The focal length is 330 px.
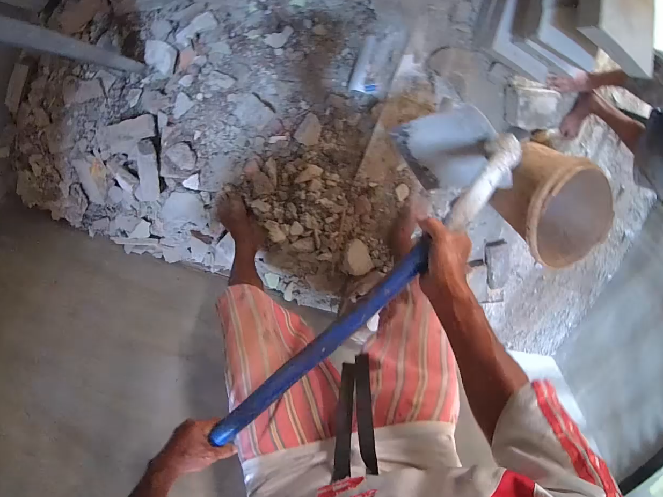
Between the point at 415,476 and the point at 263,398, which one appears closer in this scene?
the point at 415,476

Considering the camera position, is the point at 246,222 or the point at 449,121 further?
the point at 246,222

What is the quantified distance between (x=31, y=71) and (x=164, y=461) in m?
1.230

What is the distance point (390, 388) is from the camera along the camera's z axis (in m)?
0.526

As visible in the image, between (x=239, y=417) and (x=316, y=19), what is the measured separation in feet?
3.309

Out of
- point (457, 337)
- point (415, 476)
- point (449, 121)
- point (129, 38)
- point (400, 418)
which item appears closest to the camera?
point (415, 476)

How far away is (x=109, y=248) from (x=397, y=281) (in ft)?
3.312

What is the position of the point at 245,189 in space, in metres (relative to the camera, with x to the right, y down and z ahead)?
(-0.252, -0.172, 0.933)

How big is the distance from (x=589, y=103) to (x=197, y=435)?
132.0 centimetres

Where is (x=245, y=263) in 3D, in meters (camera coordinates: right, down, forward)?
(-0.234, 0.042, 0.880)

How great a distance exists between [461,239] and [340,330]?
0.667 ft

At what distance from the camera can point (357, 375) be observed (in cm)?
49.7

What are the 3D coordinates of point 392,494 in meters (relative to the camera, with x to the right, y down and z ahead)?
(0.055, 0.207, 0.216)

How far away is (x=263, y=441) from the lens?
1.531 feet

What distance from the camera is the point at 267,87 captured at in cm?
87.9

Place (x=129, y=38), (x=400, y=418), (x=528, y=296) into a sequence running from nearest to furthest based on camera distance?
(x=400, y=418)
(x=129, y=38)
(x=528, y=296)

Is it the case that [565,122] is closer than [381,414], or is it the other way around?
[381,414]

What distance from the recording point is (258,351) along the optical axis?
563 millimetres

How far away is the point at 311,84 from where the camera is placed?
928 mm

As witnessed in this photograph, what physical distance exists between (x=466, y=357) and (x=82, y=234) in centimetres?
122.2

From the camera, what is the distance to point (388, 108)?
2.829 feet

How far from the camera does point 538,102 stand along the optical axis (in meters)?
0.766

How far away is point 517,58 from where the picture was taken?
24.94 inches
